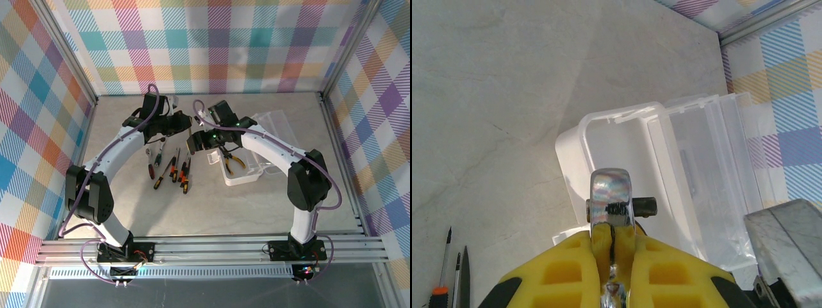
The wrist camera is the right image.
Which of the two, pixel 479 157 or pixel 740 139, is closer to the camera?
pixel 479 157

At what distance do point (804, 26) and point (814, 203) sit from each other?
16.70 inches

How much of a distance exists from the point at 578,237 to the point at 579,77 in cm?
29.6

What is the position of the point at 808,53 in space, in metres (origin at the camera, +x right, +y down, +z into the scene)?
(0.465, -0.243, 0.595)

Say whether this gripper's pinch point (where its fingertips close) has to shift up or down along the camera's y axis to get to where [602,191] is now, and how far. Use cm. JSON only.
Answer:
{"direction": "up", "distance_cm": 2.3}

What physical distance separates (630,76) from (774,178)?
1.668 feet

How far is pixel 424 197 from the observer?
218 mm

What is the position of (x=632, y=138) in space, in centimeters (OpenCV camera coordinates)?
(3.0, -2.6, 39.6)

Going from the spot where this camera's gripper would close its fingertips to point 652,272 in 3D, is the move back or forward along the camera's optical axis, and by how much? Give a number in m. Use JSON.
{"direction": "back", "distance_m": 0.022}

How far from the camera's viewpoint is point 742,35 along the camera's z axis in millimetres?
673

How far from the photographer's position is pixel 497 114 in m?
0.268

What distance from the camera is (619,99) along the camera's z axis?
39.1cm

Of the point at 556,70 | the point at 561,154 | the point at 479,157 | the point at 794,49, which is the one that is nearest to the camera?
the point at 479,157

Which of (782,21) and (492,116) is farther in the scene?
(782,21)

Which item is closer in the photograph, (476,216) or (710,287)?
(710,287)

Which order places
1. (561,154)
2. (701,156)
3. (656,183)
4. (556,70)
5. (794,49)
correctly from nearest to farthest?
(561,154), (556,70), (656,183), (701,156), (794,49)

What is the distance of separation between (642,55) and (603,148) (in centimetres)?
20.0

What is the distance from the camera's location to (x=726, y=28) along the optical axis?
67.1cm

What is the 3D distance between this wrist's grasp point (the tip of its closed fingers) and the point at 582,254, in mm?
22

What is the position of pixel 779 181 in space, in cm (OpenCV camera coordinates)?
(43.7, 6.9, 65.3)

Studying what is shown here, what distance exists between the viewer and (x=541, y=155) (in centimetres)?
29.5

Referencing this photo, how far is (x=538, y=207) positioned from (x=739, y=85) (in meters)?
0.669

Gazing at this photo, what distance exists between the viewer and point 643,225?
385mm

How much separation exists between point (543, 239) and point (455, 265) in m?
0.086

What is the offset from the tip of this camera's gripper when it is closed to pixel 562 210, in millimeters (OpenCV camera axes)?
(-62, 31, 210)

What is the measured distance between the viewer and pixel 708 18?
23.93 inches

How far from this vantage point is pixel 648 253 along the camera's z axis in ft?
0.246
